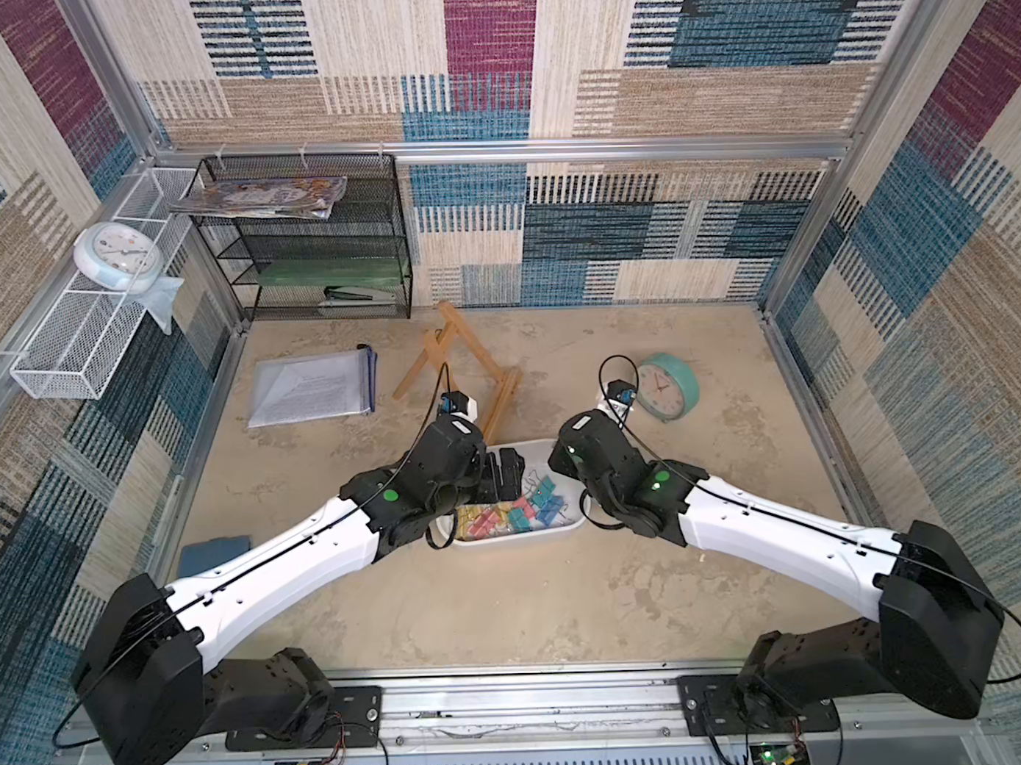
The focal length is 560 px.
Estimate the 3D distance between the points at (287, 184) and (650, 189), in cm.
65.3
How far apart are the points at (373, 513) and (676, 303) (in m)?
0.930
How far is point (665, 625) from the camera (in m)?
0.826
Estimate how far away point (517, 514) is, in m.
0.902
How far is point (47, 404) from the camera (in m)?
0.727
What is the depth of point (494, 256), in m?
1.154
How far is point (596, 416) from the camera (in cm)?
64.5
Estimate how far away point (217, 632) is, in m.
0.425
